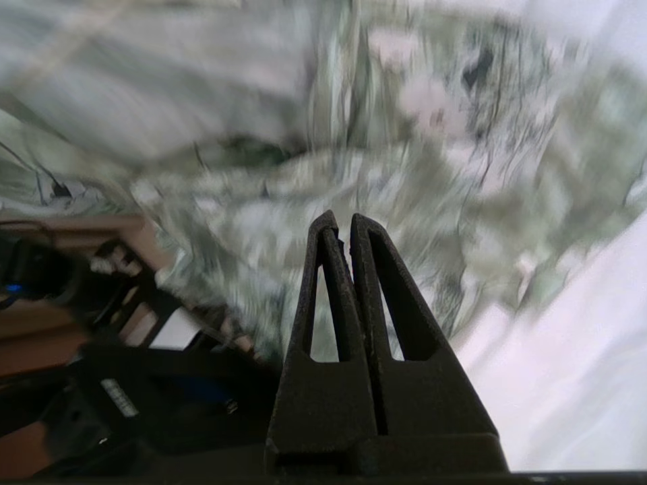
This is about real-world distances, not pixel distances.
| the point at x=503, y=29 to the point at x=524, y=234 straight line | 6.4 inches |
| real distance the point at x=137, y=374 to the point at x=569, y=244 | 14.4 inches |
| viewer distance to the point at x=137, y=374 | 14.5 inches |
| measured distance the point at x=166, y=371 to the point at x=102, y=421 | 4.5 inches |
| farther object (the point at x=102, y=421 | the point at x=166, y=371) | the point at x=166, y=371 |
